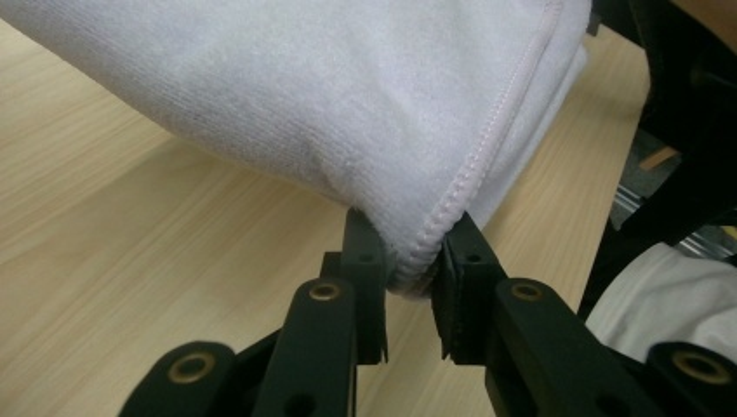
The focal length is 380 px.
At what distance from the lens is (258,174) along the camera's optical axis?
0.237 m

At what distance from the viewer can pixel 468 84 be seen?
126 mm

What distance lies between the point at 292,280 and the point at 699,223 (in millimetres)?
490

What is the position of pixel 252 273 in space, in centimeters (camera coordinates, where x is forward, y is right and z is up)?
(20.7, -6.4, -3.6)

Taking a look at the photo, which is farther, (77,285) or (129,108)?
(129,108)

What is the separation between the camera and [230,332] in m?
0.190

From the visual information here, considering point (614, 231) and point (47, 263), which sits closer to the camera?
point (47, 263)

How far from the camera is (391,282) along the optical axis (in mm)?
97

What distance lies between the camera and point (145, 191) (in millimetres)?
214

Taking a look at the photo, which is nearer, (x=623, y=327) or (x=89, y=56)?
(x=89, y=56)

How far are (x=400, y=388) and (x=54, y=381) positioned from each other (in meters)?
0.159

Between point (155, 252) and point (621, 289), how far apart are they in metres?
0.349

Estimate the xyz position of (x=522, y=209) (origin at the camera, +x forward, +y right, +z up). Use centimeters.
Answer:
(27.5, 11.2, 0.0)

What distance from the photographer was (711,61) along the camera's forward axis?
14.13 inches

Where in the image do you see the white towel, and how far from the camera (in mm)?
(348,105), 96 mm

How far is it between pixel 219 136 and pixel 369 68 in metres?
0.045

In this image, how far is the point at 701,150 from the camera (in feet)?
1.312

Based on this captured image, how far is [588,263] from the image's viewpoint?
0.264m
